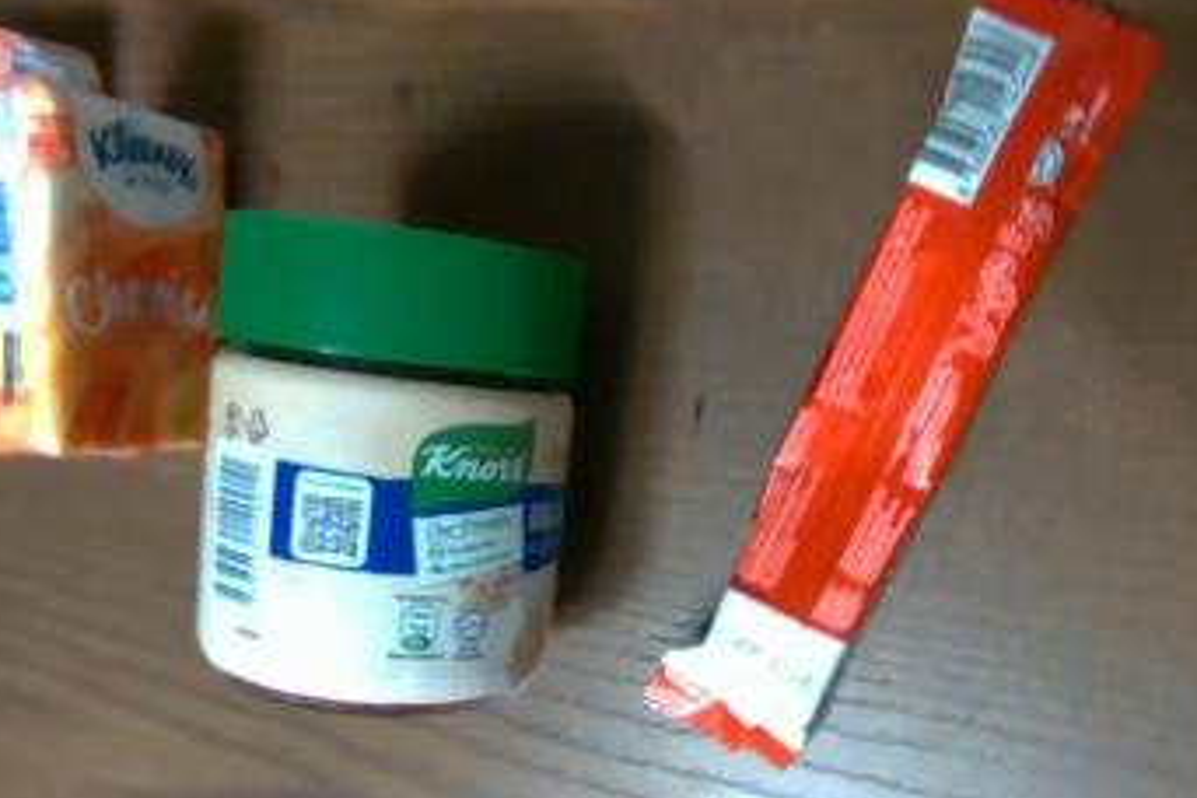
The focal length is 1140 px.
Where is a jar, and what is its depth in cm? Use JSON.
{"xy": [390, 425], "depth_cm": 18.7}
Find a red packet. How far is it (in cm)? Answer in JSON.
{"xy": [1058, 64], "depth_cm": 20.0}
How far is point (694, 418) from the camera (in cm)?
23.5
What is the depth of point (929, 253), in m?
0.206
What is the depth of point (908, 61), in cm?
21.4
